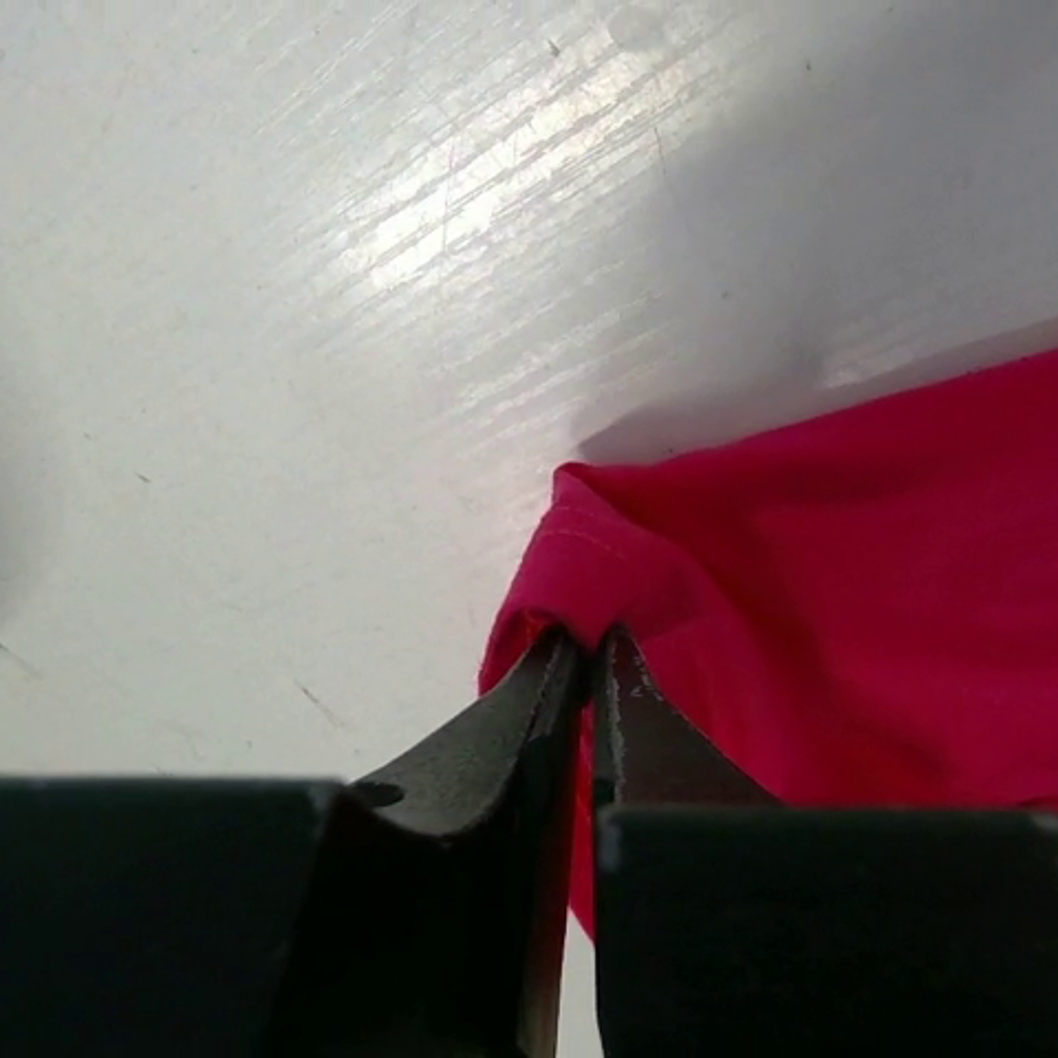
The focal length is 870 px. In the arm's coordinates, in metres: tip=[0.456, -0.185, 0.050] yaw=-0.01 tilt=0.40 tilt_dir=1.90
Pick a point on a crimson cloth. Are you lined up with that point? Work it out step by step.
Crimson cloth: pixel (981, 574)
Spot straight below the gripper: (621, 538)
Error right in the image ≈ 0.071 m
Error up in the image ≈ 0.003 m
Image right, in the arm's axes = (cos(yaw), sin(yaw)) = (cos(-0.01), sin(-0.01)) = (1.000, -0.010)
Image up, in the arm's axes = (-sin(yaw), cos(yaw)) = (0.010, 1.000)
Move = error right · image right + error up · image up = 0.071 · (1.000, -0.010) + 0.003 · (0.010, 1.000) = (0.071, 0.002) m
Goal = tip + move = (0.456, -0.185) + (0.071, 0.002) = (0.527, -0.183) m
Length of the move = √(0.071² + 0.002²) = 0.071 m
Lined up (within 0.02 m)? 0.071 ≥ 0.02, so no
